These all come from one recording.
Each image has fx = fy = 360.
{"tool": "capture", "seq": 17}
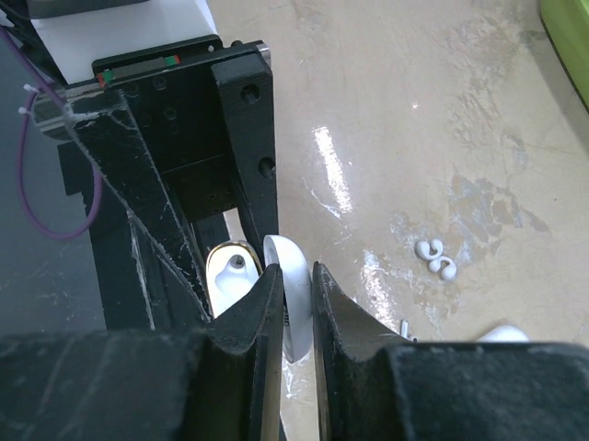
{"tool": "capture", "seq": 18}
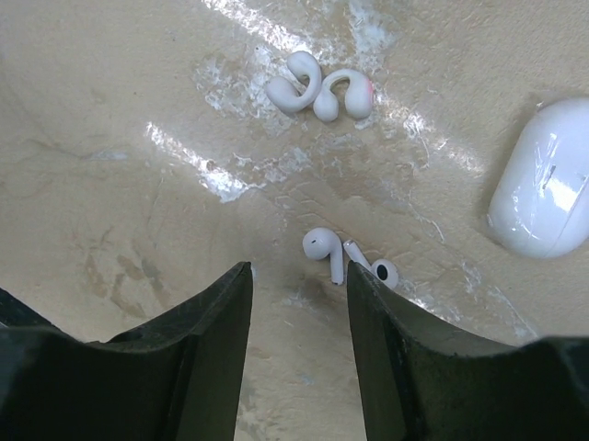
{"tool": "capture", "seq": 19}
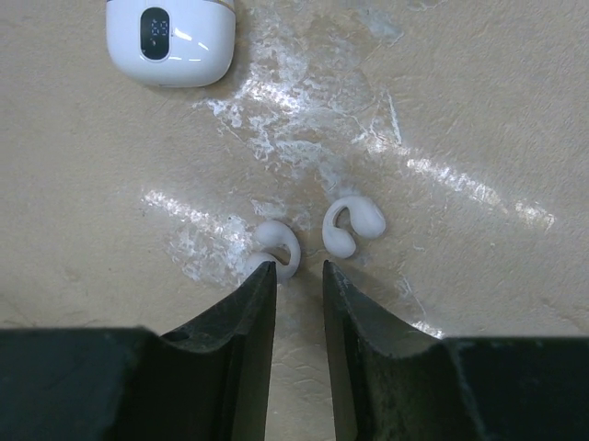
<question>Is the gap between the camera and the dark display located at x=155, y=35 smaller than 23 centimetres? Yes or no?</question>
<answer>yes</answer>
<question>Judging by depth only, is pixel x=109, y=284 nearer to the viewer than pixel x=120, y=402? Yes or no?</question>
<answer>no</answer>
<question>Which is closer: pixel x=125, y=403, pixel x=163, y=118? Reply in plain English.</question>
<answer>Going with pixel x=125, y=403.</answer>
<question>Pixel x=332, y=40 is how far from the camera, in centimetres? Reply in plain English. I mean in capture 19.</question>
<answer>Depth: 15.1 centimetres.</answer>
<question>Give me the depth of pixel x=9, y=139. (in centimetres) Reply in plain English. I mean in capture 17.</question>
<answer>Depth: 43.3 centimetres.</answer>
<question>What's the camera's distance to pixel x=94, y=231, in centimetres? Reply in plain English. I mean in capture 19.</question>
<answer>Roughly 18.1 centimetres.</answer>
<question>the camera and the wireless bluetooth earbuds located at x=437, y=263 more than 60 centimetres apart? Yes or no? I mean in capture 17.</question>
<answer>no</answer>
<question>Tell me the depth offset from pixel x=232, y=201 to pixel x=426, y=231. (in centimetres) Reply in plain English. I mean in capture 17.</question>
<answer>Estimated 18.8 centimetres.</answer>
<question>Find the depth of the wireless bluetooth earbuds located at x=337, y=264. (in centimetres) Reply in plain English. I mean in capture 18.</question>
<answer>Close to 18.6 centimetres.</answer>
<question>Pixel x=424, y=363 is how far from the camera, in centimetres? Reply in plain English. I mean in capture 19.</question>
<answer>3.7 centimetres, roughly.</answer>
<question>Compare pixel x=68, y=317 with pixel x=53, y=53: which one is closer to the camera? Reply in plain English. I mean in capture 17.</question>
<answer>Pixel x=53, y=53 is in front.</answer>
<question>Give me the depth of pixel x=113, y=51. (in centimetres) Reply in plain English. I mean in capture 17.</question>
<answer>It's roughly 13.3 centimetres from the lens.</answer>
